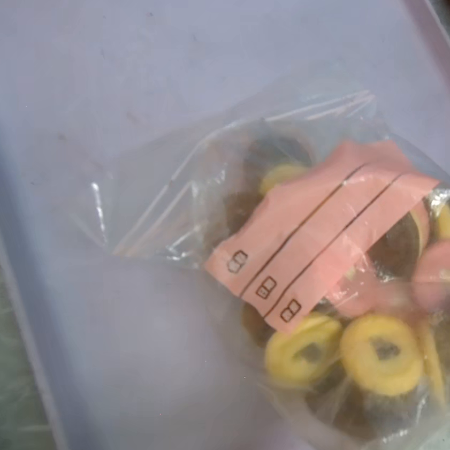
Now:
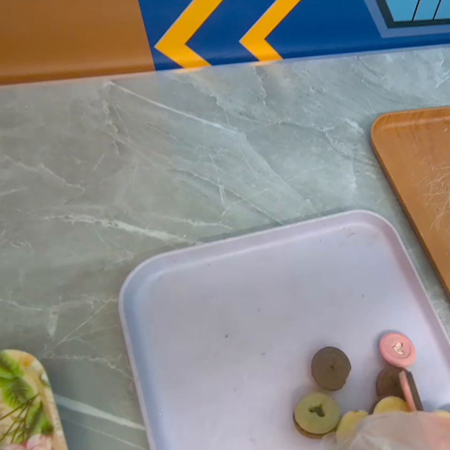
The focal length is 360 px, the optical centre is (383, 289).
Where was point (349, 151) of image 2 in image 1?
out of view
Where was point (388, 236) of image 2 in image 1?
out of view
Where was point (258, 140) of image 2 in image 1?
out of view
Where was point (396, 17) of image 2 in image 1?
out of view
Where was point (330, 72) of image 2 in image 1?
out of view
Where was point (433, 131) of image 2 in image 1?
out of view
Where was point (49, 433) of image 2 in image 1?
out of view
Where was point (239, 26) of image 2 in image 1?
out of view
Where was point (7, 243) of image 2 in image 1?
out of view
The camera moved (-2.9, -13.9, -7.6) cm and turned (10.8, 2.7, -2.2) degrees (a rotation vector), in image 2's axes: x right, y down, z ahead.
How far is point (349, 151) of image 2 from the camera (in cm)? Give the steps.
Match in image 1: out of view, so can't triangulate
Depth by eye: about 37.4 cm
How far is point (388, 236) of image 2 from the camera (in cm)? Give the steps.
Match in image 1: out of view, so can't triangulate
Depth by eye: about 33.8 cm
